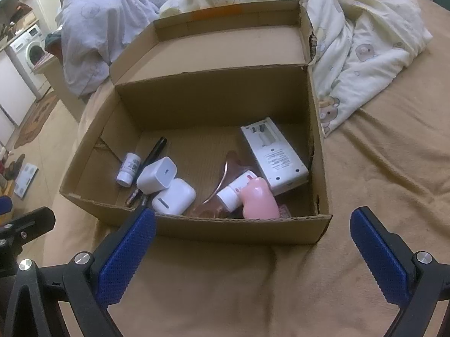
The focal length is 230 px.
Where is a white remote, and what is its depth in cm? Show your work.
Location: (274, 153)
Edges: (257, 163), (291, 145)
Span in the image = sqrt((291 - 257)**2 + (163 - 145)**2) = 38 px
Physical span ~ 4.6 cm
Depth = focal length * physical span / span in the image = 230 * 4.6 / 38 = 27.8 cm
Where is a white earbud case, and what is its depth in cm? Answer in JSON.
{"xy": [173, 202], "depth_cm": 26.6}
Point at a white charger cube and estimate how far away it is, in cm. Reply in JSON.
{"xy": [157, 173], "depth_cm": 26.9}
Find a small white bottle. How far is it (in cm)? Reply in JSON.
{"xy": [128, 170], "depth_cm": 30.2}
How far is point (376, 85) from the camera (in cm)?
34.3
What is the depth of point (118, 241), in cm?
7.3
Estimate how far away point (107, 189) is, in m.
0.28
